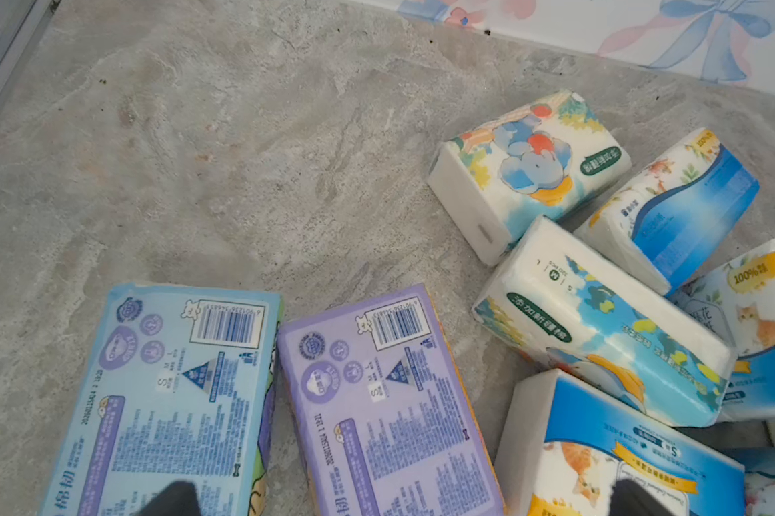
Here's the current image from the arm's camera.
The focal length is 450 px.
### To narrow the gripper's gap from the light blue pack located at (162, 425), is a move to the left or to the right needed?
Left.

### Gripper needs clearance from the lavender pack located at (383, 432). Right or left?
Right.

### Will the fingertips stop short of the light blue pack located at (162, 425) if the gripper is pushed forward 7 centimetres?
Yes.

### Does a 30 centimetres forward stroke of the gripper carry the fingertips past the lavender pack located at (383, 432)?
Yes.

